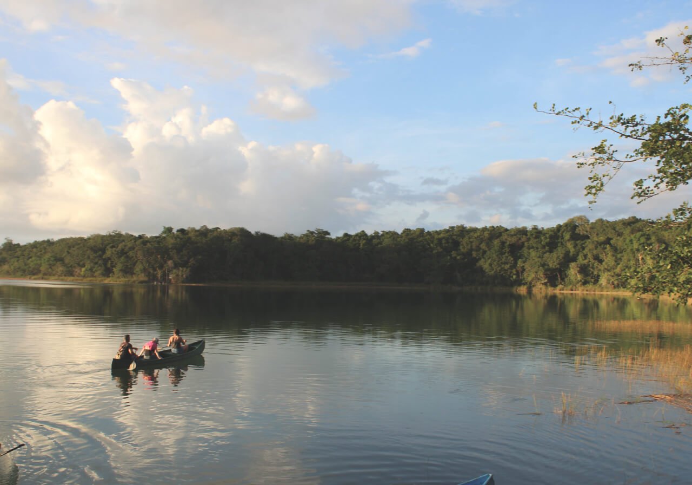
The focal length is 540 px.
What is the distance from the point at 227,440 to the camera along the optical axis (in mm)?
11945

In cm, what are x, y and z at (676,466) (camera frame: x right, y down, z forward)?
(664, 449, 1088)

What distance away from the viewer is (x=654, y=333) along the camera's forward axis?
110 ft

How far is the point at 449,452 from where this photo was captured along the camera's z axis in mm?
11539

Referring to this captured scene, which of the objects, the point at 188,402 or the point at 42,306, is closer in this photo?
the point at 188,402

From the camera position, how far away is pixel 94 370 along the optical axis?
1948 cm

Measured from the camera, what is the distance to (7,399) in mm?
14945

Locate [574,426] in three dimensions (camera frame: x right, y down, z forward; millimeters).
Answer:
(5685, 4568, 13484)

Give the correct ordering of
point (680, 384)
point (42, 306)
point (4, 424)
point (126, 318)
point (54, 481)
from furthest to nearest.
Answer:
point (42, 306)
point (126, 318)
point (680, 384)
point (4, 424)
point (54, 481)

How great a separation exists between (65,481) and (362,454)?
5.59m

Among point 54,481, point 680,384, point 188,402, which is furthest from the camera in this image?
point 680,384

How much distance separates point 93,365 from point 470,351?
16.4m

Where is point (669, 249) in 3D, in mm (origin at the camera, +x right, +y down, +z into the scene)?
(7895, 178, 13219)

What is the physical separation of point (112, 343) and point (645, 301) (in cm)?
6794

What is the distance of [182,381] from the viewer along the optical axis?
1827 centimetres

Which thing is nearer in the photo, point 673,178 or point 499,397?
point 673,178

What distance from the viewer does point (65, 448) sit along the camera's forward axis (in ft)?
37.0

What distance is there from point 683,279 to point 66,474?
13666 millimetres

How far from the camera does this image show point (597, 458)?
37.1 ft

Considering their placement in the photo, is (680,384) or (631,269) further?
(680,384)

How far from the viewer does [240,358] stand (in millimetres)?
22938

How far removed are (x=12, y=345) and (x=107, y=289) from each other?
57.4 meters

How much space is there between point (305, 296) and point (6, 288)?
42.4 m
